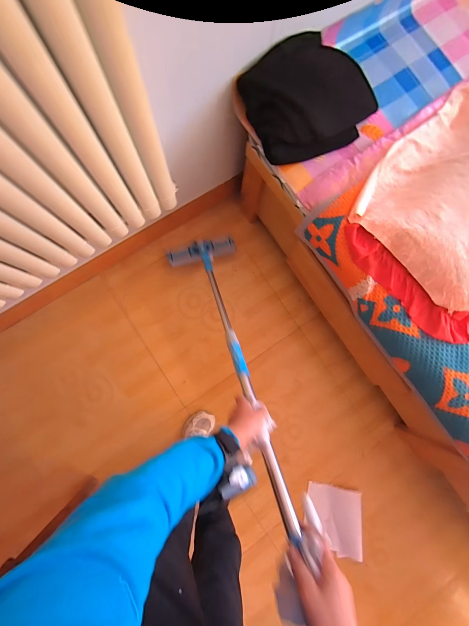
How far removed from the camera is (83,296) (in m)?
1.13

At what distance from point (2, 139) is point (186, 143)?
27.47 inches

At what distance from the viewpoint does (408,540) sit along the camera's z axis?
115.2 cm

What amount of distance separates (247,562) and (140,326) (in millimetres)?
1034

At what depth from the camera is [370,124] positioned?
773 mm

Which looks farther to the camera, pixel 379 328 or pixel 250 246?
pixel 250 246

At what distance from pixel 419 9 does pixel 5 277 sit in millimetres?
1495

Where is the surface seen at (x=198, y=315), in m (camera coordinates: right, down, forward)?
(-0.160, 0.009, 1.163)

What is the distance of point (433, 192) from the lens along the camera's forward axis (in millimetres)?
665

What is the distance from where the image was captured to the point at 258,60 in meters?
0.67

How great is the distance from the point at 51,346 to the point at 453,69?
177.2 cm

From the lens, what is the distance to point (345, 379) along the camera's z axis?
3.685ft

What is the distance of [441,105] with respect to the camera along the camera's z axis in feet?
2.54

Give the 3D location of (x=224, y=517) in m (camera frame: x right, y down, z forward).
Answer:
(-0.028, 0.609, 0.777)

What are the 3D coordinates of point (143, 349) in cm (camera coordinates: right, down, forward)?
(-39.2, 15.8, 112.3)

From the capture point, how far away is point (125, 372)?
3.657 ft

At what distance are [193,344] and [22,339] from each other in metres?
0.72

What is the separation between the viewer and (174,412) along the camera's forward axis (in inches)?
42.92

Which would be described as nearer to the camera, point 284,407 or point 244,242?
point 284,407

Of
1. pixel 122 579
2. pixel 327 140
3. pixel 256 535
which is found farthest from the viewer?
pixel 256 535

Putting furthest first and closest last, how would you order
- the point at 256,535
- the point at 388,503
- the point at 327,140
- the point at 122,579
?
the point at 388,503 > the point at 256,535 > the point at 327,140 > the point at 122,579

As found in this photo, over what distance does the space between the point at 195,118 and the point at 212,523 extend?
1.31 meters
